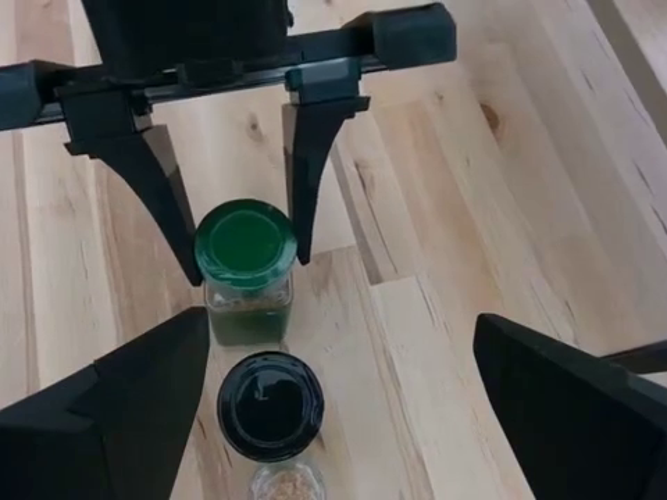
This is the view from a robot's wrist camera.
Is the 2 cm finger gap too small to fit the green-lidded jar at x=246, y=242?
Yep
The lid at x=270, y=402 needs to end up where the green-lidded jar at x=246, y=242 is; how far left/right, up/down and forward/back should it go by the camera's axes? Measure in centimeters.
Left: 1.1 cm, then up: 6.6 cm, then forward: 1.0 cm
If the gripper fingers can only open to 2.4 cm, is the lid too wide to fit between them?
Yep
